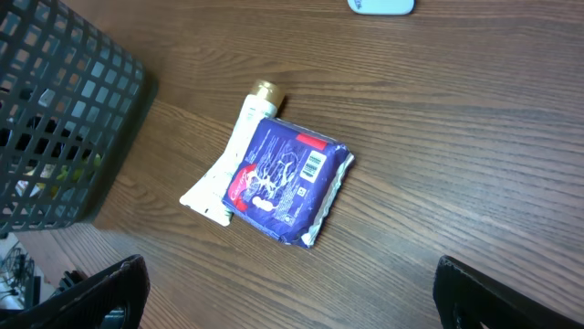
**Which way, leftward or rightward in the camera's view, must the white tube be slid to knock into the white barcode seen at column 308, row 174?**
rightward

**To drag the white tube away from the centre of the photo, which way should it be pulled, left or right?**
left

